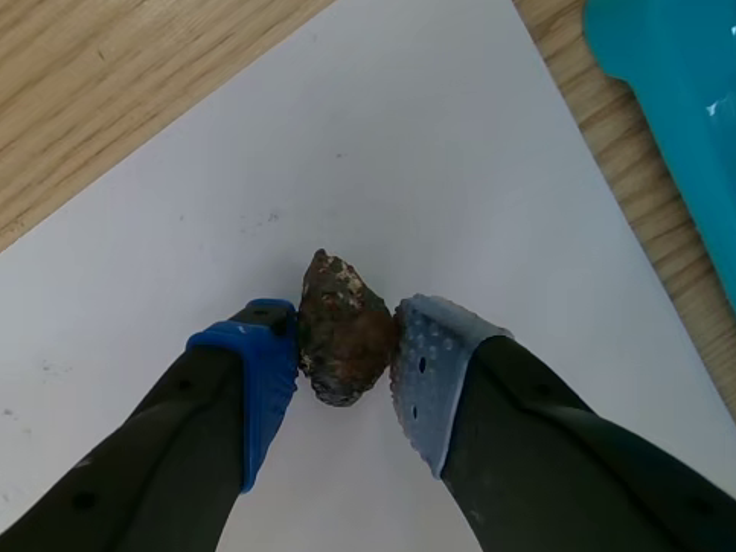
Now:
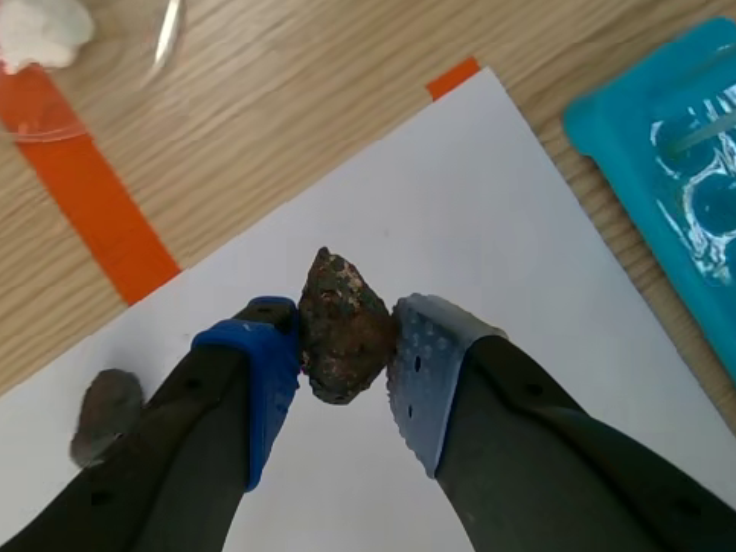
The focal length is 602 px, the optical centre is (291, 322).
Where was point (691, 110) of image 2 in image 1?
out of view
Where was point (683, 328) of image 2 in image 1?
[728, 350]
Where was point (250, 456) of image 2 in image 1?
on the gripper
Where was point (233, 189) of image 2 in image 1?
[15, 152]
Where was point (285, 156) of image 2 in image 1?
[101, 88]
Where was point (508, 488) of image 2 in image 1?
on the gripper
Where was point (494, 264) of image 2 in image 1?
[454, 264]
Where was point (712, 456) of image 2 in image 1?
out of view
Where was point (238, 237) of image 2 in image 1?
[31, 233]
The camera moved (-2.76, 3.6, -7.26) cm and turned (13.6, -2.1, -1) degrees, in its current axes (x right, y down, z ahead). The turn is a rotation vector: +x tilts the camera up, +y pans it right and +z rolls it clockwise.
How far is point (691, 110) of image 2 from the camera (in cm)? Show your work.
Match in image 1: out of view, so can't triangulate
Depth ≈ 17.5 cm
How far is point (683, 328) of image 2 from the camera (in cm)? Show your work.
Match in image 1: (728, 350)
Lens distortion: small
With the camera's turn undone = (728, 350) rotated by (-13.6, 2.1, 1) degrees = (781, 509)
Shift in y = 509 − 328 = 181 px
Pixels from centre = 509 − 322 = 187 px
Depth = (focal length × move down − pixels from centre × move ahead) ÷ shift = (602 × 3.6 − 187 × (-7.26)) ÷ 181 = (2167.2 − (-1357.62)) ÷ 181 = 3524.82 ÷ 181 = 19.5 cm
